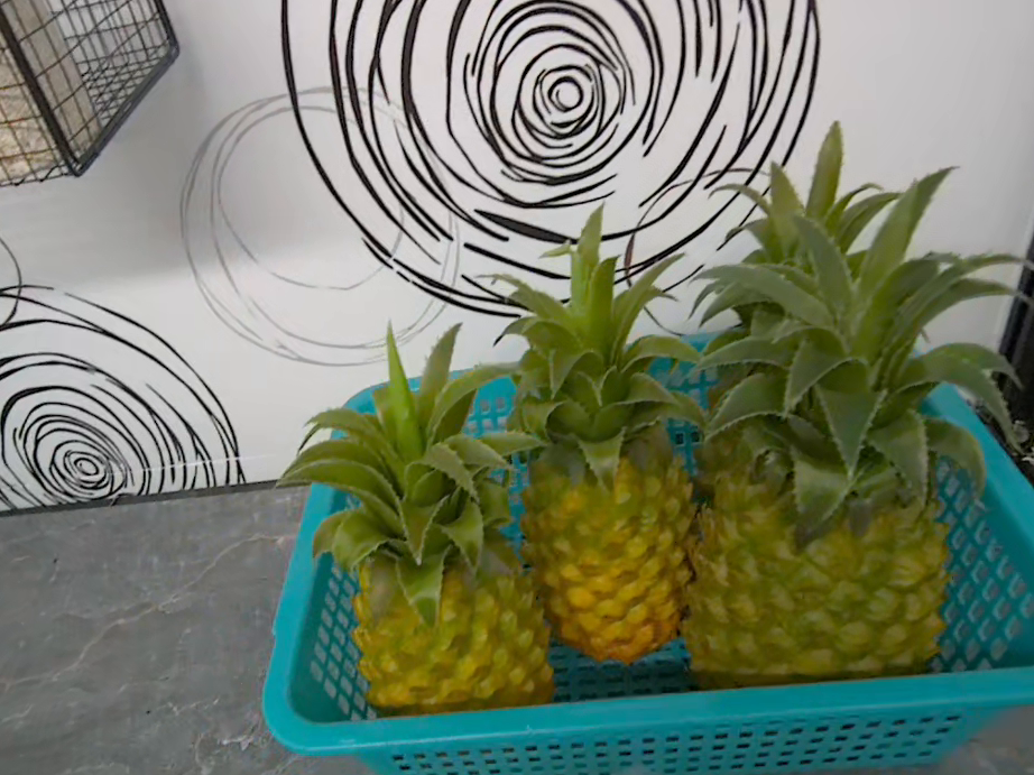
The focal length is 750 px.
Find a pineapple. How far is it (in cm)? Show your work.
Location: (606, 522)
Opposite edges: (598, 210), (615, 659)
Span in pixels = √((615 − 598)² + (659 − 210)²) = 449 px
Physical span ≈ 21.9 cm
Depth = focal length × physical span / span in pixels = 750 × 21.9 / 449 = 36.6 cm
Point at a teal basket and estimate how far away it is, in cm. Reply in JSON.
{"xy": [1032, 643], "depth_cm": 31.7}
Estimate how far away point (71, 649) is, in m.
0.540
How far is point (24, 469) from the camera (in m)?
0.692
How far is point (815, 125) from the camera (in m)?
0.469
